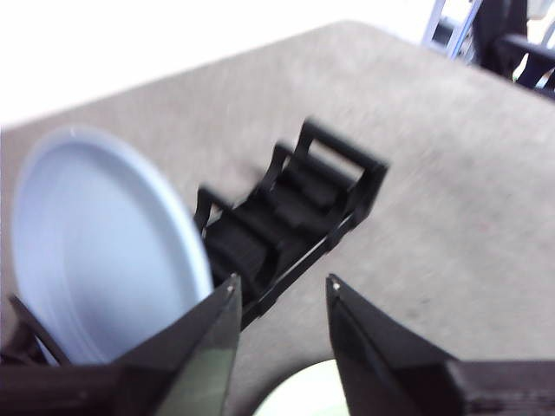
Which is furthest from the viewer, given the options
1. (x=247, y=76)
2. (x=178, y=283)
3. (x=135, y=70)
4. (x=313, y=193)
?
(x=247, y=76)

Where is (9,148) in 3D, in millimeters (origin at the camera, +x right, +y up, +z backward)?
(-337, 74, -484)

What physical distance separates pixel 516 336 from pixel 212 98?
51.7cm

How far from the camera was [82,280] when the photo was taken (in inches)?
11.96

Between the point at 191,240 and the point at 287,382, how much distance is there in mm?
158

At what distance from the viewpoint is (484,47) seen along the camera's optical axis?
1411 mm

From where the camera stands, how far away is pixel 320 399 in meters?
0.31

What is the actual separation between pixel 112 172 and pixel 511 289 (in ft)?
1.36

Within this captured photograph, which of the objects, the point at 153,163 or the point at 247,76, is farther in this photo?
the point at 247,76

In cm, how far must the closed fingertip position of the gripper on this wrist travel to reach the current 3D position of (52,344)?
20.6

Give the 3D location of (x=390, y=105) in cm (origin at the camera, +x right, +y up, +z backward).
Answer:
(18.6, 18.2, -69.1)

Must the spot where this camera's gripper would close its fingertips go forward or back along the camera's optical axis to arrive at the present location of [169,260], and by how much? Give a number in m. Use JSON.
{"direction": "forward", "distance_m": 0.107}

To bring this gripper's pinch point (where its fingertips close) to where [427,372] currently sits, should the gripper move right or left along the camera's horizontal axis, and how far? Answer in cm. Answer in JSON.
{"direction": "right", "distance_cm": 2.2}

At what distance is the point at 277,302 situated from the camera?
38.4cm

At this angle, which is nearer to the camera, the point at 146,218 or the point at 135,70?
the point at 146,218

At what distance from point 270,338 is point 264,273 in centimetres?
5.8

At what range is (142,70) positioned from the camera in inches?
24.50

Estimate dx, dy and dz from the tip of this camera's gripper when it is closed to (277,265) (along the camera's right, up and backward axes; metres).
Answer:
(-0.006, -0.024, -0.219)

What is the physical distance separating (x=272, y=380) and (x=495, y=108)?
653 millimetres

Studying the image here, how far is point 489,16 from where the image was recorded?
1394 mm

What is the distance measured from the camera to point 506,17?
145.2 centimetres

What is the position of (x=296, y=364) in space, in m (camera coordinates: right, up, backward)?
(0.010, -0.136, -0.343)

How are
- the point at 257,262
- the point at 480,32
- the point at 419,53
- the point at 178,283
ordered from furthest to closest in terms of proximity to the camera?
the point at 480,32, the point at 419,53, the point at 257,262, the point at 178,283

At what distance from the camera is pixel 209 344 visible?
93mm

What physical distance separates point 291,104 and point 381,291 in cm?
36.6

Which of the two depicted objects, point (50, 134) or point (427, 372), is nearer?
point (427, 372)

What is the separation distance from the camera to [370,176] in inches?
17.29
